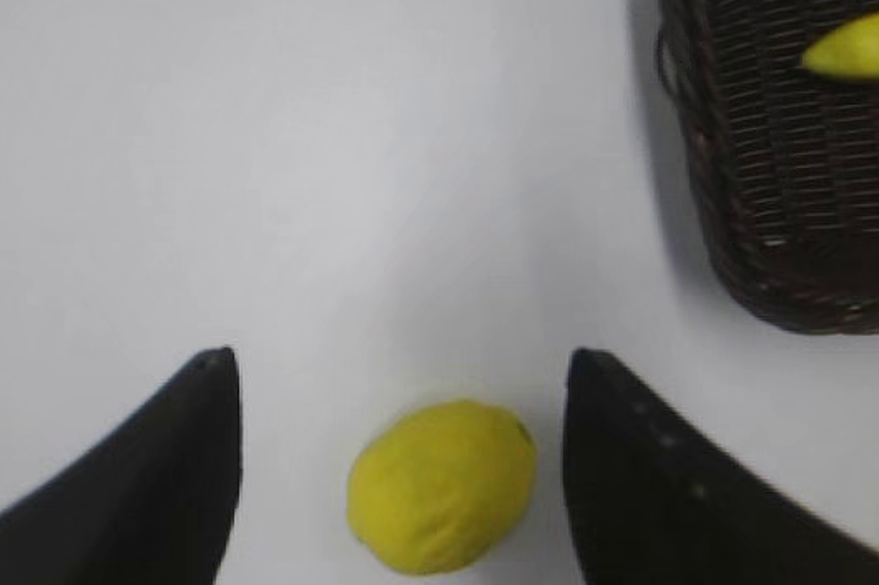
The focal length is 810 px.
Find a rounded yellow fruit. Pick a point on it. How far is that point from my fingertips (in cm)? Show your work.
Where the fingertips would meet: pixel (404, 413), depth ≈ 12.0 cm
Rounded yellow fruit: pixel (441, 486), depth ≈ 33.4 cm
Ahead = object depth − fingertip depth = 33.4 − 12.0 = 21.4 cm
Right of the fingertips ≈ 1.9 cm
Down from the fingertips ≈ 8.7 cm
Distance = √(ahead² + right² + down²) = √(21.4² + 1.9² + 8.7²) = 23.2 cm
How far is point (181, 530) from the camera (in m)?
0.092
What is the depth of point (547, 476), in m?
0.384
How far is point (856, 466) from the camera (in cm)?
37.1
